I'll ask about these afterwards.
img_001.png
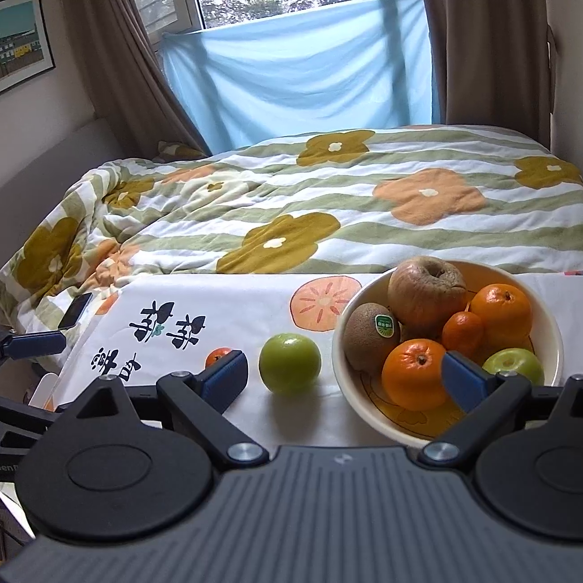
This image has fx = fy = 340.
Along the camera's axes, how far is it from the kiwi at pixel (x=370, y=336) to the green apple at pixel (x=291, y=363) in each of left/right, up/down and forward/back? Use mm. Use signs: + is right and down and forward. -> (-65, 22, -3)
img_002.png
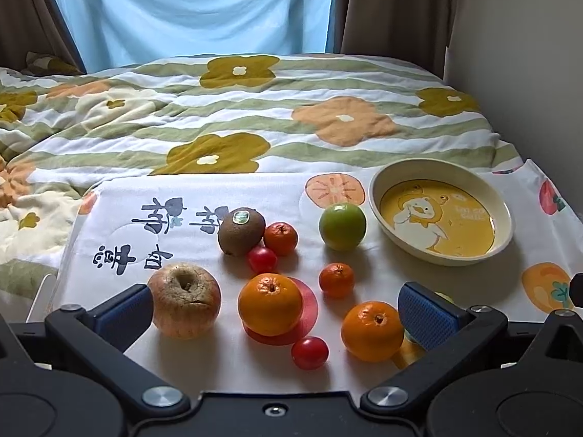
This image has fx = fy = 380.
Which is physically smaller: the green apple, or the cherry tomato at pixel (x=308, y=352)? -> cherry tomato
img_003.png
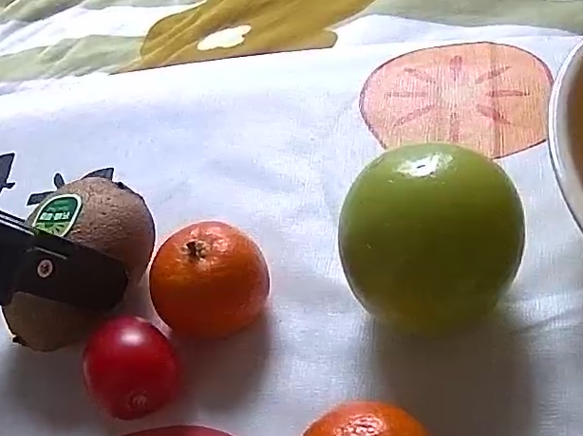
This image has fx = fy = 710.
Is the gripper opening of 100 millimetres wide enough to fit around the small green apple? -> yes
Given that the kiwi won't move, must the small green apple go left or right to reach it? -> left
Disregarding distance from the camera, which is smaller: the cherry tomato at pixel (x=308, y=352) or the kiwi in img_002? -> cherry tomato
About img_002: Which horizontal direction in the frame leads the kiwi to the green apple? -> right
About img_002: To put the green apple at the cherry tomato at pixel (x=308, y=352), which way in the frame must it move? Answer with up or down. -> down
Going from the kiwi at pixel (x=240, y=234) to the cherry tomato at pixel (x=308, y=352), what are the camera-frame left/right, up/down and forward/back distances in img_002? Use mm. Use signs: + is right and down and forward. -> (67, 95, -102)
